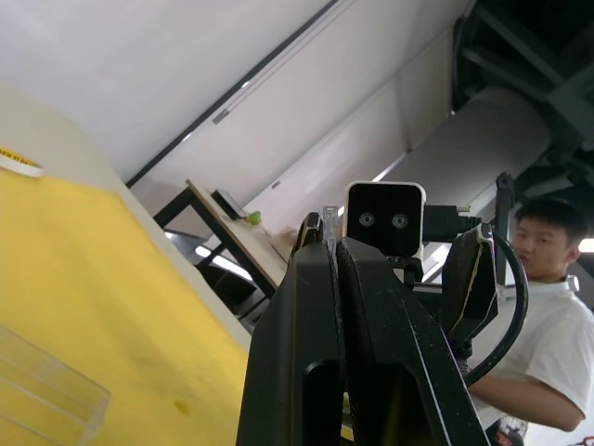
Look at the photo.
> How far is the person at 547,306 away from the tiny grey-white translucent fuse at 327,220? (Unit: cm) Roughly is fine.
~113cm
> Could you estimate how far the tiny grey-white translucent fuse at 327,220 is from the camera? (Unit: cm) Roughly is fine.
~11cm
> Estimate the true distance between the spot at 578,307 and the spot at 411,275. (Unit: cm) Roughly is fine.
~104cm
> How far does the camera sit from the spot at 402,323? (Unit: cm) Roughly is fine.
~6cm
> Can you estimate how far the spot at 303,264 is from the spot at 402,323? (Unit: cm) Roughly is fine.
~2cm
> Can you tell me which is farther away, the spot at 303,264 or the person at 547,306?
the person at 547,306
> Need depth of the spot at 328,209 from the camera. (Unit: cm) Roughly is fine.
~11cm
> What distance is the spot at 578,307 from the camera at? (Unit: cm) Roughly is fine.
~95cm
